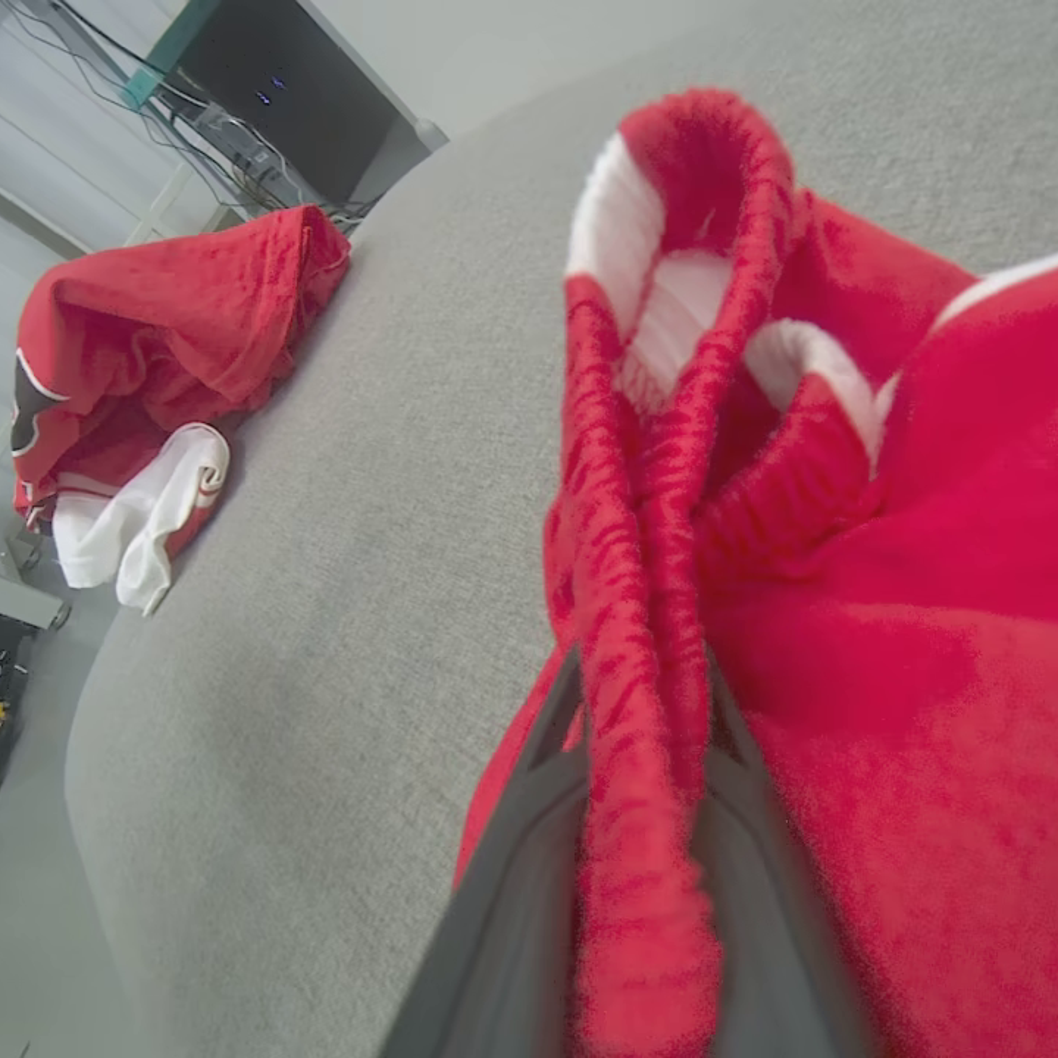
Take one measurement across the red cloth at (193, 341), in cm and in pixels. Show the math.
True size: about 16.1 cm
Edges: (16, 402), (330, 295)
Size in pixels = sqrt((330 - 16)^2 + (402 - 295)^2) = 332 px
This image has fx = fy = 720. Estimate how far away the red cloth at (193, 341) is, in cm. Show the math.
Distance from the camera = focal length * true size / size in pixels = 720 * 16.1 / 332 = 34.9 cm
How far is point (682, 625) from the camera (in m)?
0.084
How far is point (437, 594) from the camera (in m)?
0.210
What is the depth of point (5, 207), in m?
2.244
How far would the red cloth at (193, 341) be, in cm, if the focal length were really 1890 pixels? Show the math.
Distance from the camera = focal length * true size / size in pixels = 1890 * 16.1 / 332 = 91.7 cm
